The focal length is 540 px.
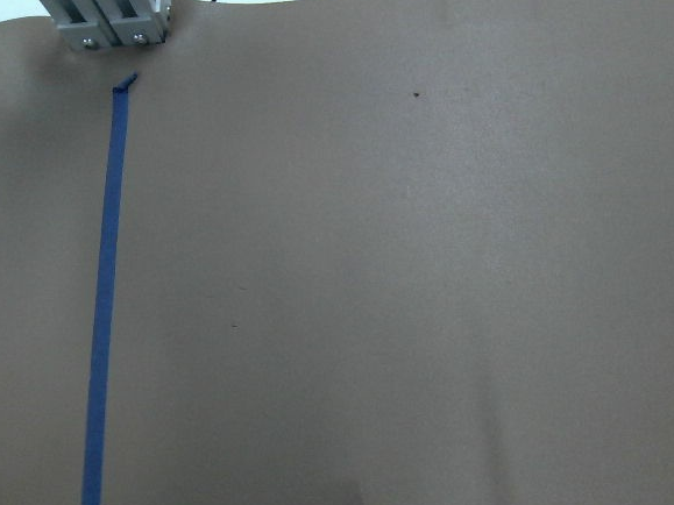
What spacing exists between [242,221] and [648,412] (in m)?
0.237

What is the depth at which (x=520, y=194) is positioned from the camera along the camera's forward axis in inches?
12.25

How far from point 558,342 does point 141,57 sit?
308 mm

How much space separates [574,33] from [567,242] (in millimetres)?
140

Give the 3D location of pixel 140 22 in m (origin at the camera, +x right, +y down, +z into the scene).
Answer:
(-0.121, -0.142, 0.330)

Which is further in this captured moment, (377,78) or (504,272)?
(377,78)

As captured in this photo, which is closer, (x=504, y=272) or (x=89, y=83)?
(x=504, y=272)

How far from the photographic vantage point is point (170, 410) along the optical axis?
0.283 meters

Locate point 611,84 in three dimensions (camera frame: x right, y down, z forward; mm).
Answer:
(166, -102, 330)

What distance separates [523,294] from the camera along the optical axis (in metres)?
0.293

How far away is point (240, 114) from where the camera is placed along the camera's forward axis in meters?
0.336

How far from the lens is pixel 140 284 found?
0.305 metres

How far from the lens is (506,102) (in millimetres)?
330

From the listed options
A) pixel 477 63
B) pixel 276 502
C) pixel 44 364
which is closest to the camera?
pixel 276 502

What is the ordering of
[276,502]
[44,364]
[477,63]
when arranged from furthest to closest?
[477,63]
[44,364]
[276,502]

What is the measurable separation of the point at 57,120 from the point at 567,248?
1.049ft

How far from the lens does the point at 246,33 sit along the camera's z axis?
35.4 cm

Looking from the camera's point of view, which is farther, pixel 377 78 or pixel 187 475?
pixel 377 78

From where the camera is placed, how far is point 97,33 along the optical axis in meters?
0.334

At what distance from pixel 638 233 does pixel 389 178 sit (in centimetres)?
14.1

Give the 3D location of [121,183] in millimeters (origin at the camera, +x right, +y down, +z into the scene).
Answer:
(-131, -42, 326)

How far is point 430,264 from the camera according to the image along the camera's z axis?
301mm

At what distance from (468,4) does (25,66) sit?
29.6 cm
